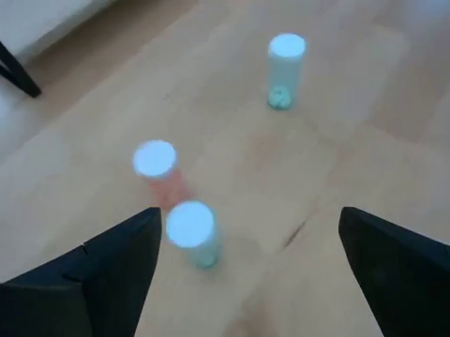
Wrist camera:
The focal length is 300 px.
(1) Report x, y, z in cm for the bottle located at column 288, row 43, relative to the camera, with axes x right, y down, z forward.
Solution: [5.1, -9.7, 22.8]
